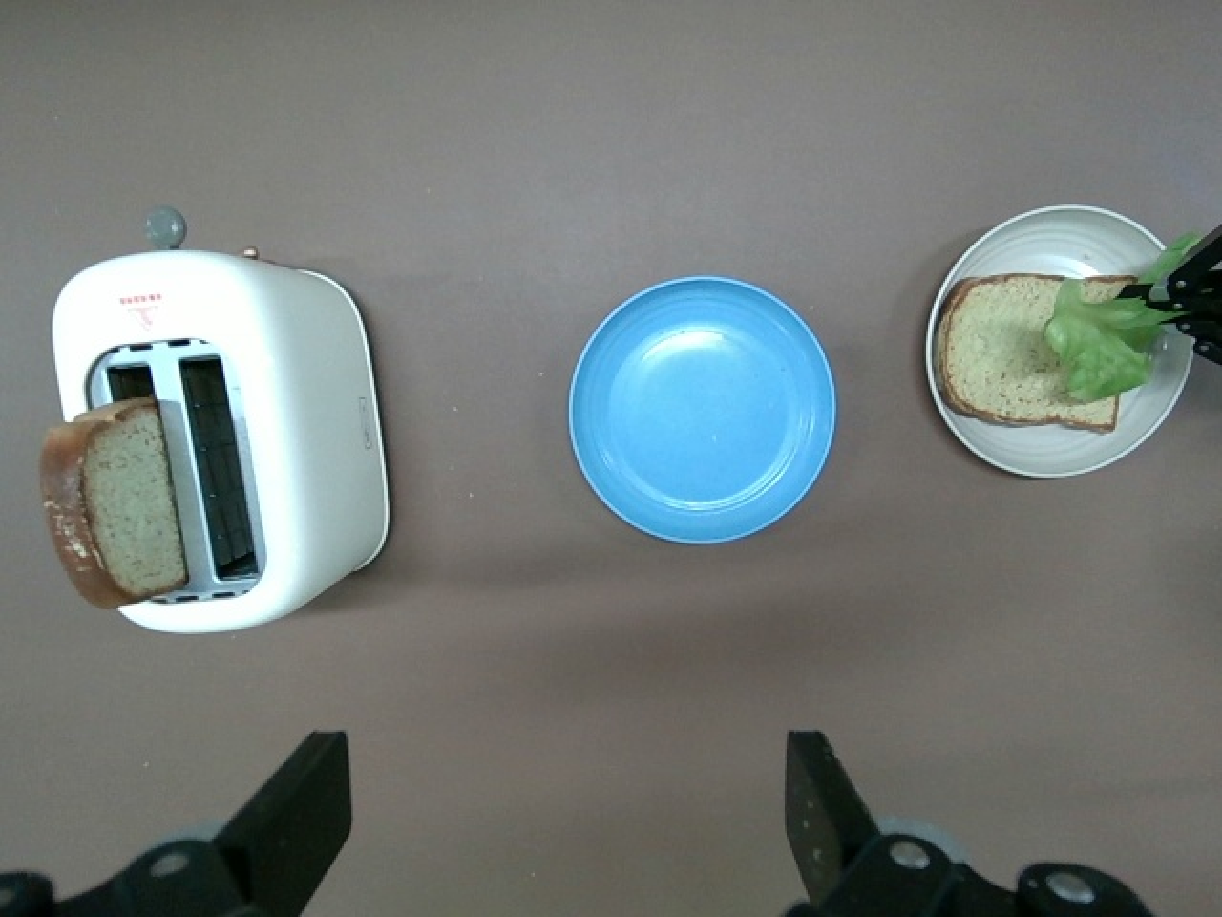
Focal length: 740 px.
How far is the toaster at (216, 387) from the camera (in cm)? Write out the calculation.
True size ~ 21.4 cm
Opposite edges: (194, 252), (256, 623)
Size in the image = sqrt((256 - 194)**2 + (623 - 252)**2) = 376 px
Depth = focal length * true size / size in the image = 740 * 21.4 / 376 = 42.1 cm
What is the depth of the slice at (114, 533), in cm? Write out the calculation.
True size ~ 10.1 cm
Opposite edges: (93, 409), (126, 601)
Size in the image = sqrt((126 - 93)**2 + (601 - 409)**2) = 195 px
Depth = focal length * true size / size in the image = 740 * 10.1 / 195 = 38.3 cm
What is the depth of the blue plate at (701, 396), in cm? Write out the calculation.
True size ~ 19.9 cm
Opposite edges: (607, 504), (796, 315)
Size in the image = sqrt((796 - 607)**2 + (504 - 315)**2) = 267 px
Depth = focal length * true size / size in the image = 740 * 19.9 / 267 = 55.2 cm
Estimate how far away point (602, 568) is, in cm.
59.2
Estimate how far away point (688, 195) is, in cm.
55.3
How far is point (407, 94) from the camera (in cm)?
54.5
